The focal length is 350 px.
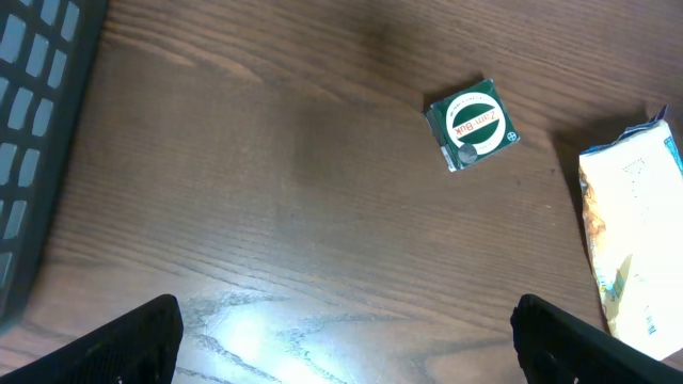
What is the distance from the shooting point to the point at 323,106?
0.316 meters

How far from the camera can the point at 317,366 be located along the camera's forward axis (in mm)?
302

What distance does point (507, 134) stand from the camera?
308 mm

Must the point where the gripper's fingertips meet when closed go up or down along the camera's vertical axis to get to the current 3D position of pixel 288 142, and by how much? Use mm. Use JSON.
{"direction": "up", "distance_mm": 79}

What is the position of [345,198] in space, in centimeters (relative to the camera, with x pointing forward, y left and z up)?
(31.3, -0.1, -0.5)

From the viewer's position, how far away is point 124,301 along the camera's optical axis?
287mm

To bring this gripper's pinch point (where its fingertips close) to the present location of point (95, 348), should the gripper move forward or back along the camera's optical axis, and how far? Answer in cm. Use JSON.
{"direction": "back", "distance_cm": 2.8}

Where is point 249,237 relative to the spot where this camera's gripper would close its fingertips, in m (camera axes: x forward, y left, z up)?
(0.207, 0.082, -0.005)

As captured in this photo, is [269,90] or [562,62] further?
[562,62]

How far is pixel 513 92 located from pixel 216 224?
12.08 inches

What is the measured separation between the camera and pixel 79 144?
0.291 m

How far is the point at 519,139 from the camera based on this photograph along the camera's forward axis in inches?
12.14

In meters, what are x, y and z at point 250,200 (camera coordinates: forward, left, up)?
(0.304, 0.083, -0.006)

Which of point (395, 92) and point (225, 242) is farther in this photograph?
point (395, 92)

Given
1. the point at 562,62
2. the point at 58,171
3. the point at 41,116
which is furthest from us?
the point at 562,62

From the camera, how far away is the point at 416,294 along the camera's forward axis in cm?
31.5

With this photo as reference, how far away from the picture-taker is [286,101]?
0.313 meters

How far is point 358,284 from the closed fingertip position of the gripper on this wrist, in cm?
22.0

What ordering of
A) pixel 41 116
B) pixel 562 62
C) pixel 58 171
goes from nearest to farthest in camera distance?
pixel 41 116 < pixel 58 171 < pixel 562 62

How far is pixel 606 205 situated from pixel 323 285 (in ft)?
0.864

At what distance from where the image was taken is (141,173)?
295 millimetres

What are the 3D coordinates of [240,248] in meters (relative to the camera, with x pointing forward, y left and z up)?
(0.301, 0.090, -0.048)

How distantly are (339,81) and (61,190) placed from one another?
0.256 m

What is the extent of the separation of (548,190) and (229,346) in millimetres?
327

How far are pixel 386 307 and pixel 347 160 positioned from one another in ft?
0.451

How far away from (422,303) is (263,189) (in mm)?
177

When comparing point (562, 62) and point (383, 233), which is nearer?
point (383, 233)
